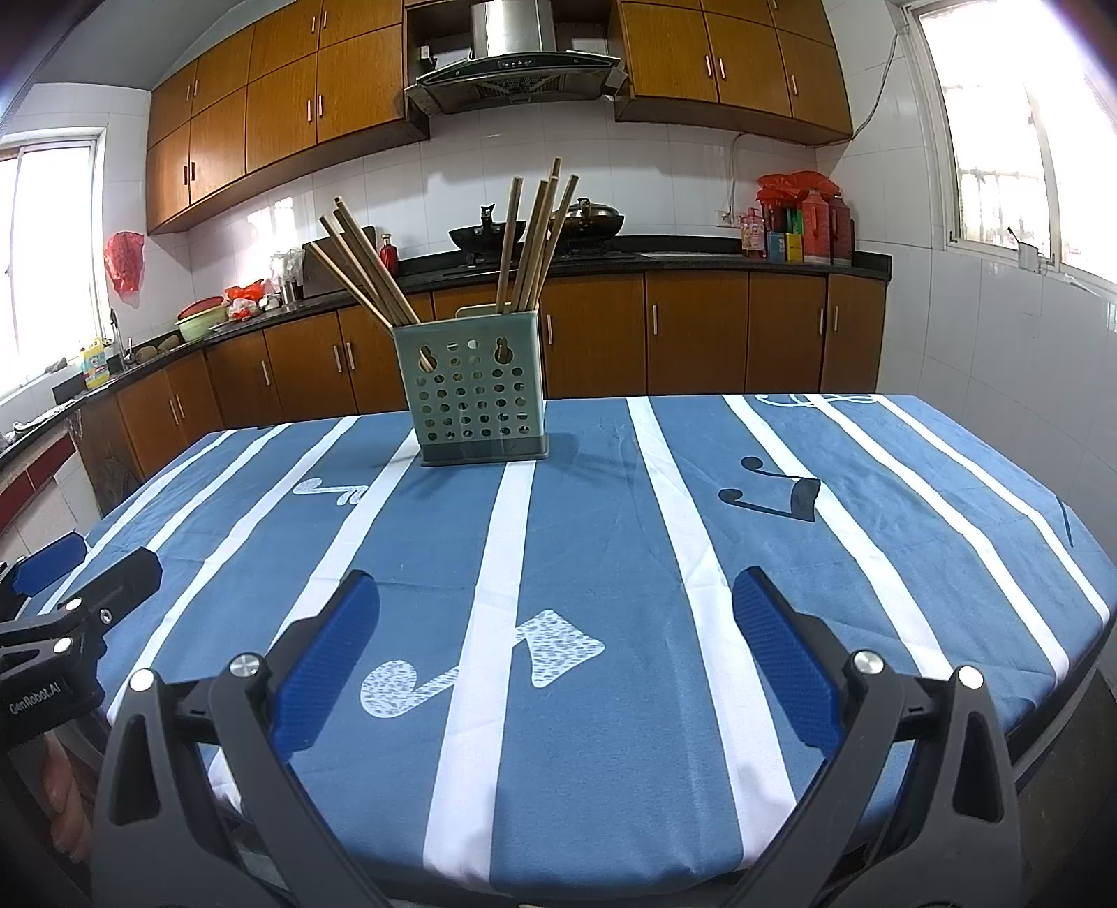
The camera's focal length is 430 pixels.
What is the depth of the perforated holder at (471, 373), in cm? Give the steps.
Actual size ≈ 12.9 cm
Edges: (406, 391), (541, 379)
Size in the image = √((541 - 406)² + (391 - 379)²) = 136 px
Depth = focal length · actual size / size in the image = 430 · 12.9 / 136 = 40.8 cm
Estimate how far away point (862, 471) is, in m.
0.349
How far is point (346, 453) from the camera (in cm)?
46.6
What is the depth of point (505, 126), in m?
1.582
